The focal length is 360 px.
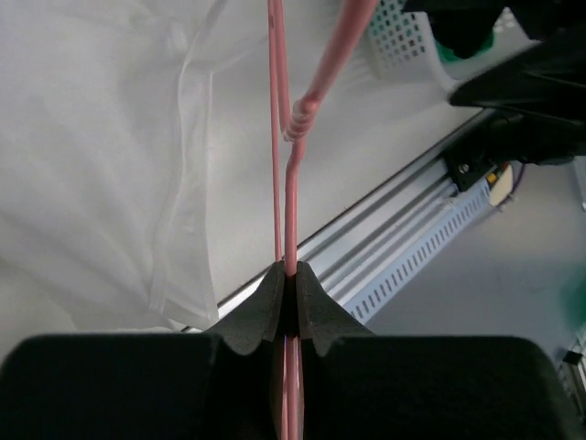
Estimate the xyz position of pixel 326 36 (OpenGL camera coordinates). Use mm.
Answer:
(34, 209, -395)

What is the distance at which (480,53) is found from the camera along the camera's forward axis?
0.512 m

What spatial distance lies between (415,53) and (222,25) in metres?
0.192

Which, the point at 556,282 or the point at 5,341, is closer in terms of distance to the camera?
the point at 5,341

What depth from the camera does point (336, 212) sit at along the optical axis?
408mm

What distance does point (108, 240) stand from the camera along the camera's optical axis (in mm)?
292

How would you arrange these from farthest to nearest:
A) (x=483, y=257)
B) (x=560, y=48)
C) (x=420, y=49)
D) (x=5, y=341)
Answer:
(x=483, y=257) → (x=420, y=49) → (x=5, y=341) → (x=560, y=48)

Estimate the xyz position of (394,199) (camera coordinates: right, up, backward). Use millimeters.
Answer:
(125, 33, -454)

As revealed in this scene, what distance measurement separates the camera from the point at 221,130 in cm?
33.7

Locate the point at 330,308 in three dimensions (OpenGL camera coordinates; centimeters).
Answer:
(0.9, -2.1, -9.4)

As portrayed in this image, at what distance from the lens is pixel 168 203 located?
1.032ft

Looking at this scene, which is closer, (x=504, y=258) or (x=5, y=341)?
(x=5, y=341)

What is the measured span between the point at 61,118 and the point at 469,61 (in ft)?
1.662

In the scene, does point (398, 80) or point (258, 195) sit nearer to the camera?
point (258, 195)

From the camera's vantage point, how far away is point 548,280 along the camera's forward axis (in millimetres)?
661

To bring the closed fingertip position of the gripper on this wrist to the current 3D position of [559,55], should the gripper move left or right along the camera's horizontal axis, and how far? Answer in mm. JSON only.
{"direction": "right", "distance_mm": 131}

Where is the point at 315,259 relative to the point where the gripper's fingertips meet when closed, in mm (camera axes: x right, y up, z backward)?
(24, -20, -245)

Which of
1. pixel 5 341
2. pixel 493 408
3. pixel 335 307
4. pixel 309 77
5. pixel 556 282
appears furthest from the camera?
pixel 556 282

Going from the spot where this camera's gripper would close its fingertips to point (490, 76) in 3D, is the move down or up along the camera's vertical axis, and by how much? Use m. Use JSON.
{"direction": "up", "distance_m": 0.096}

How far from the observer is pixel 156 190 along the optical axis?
0.310 m

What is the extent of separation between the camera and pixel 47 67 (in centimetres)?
26.7

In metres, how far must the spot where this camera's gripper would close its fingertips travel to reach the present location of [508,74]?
0.151

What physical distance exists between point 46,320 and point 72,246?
5.9 cm

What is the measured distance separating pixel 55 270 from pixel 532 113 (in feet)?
1.128

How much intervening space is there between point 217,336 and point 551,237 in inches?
31.29

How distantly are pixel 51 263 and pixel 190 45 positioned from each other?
0.218 meters

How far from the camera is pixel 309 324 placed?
8.2 cm
